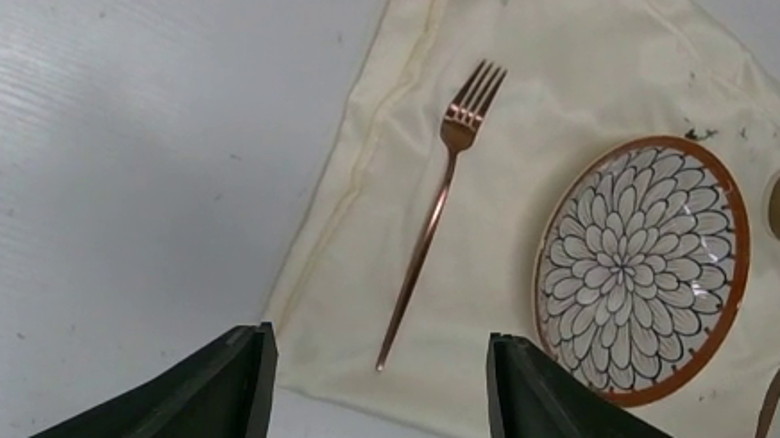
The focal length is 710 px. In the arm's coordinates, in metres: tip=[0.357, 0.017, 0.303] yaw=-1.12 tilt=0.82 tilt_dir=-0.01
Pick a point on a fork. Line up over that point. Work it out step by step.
Fork: at (466, 113)
Where the gripper would land: (185, 218)
Error right in the image ≈ 0.177 m
Error up in the image ≈ 0.063 m
Image right, in the arm's axes = (cos(yaw), sin(yaw)) = (cos(-1.12), sin(-1.12)) = (0.436, -0.900)
Image up, in the arm's axes = (-sin(yaw), cos(yaw)) = (0.900, 0.436)
Move = error right * image right + error up * image up = 0.177 * (0.436, -0.900) + 0.063 * (0.900, 0.436) = (0.134, -0.132) m
Goal = tip + move = (0.357, 0.017) + (0.134, -0.132) = (0.491, -0.115) m
Distance to move = sqrt(0.134^2 + (-0.132)^2) = 0.188 m
Lined up already (within 0.02 m)? 0.188 >= 0.02, so no
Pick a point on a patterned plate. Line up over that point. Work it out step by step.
Patterned plate: at (644, 252)
Where the gripper would land: (185, 218)
Error right in the image ≈ 0.342 m
Error up in the image ≈ -0.039 m
Image right, in the arm's axes = (cos(yaw), sin(yaw)) = (cos(-1.12), sin(-1.12)) = (0.436, -0.900)
Image up, in the arm's axes = (-sin(yaw), cos(yaw)) = (0.900, 0.436)
Move = error right * image right + error up * image up = 0.342 * (0.436, -0.900) + (-0.039) * (0.900, 0.436) = (0.114, -0.325) m
Goal = tip + move = (0.357, 0.017) + (0.114, -0.325) = (0.471, -0.308) m
Distance to move = sqrt(0.114^2 + (-0.325)^2) = 0.344 m
Lined up already (within 0.02 m)? 0.344 >= 0.02, so no
